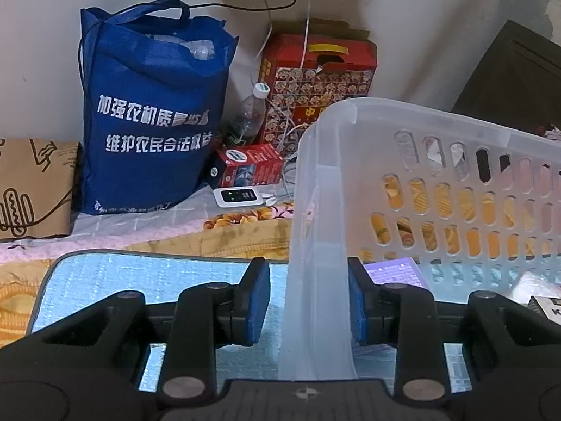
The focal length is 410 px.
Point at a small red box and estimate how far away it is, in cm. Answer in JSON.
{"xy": [243, 166], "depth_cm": 80.6}
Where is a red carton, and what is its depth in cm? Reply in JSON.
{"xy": [337, 70], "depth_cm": 85.3}
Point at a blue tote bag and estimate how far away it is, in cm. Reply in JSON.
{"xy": [153, 102], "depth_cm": 59.0}
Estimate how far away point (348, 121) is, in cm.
18.4
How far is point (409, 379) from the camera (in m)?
0.063
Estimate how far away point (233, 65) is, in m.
0.792
